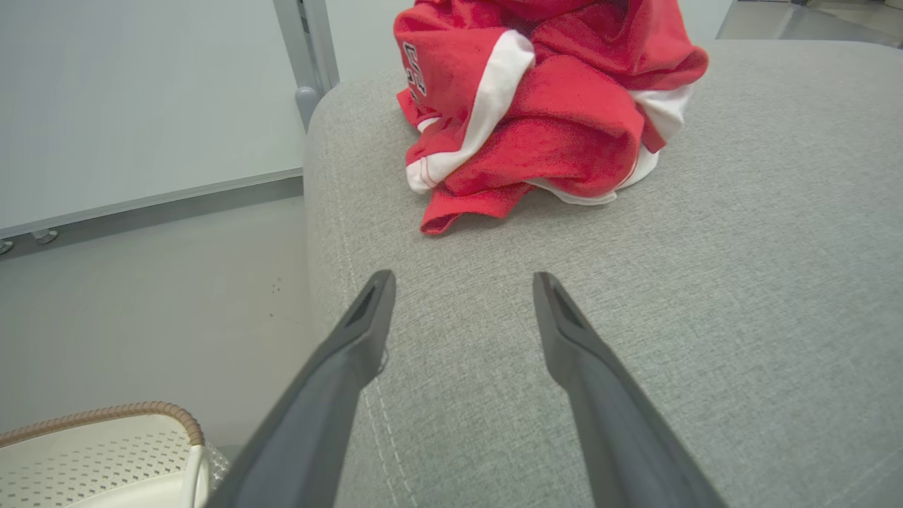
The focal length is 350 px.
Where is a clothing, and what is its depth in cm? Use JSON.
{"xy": [558, 106], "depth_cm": 16.4}
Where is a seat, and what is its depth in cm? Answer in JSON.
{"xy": [705, 283], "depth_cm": 17.1}
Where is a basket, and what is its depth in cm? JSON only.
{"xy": [106, 413], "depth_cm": 31.2}
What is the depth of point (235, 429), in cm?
45.1
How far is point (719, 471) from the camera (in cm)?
12.5
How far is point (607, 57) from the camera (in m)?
0.172
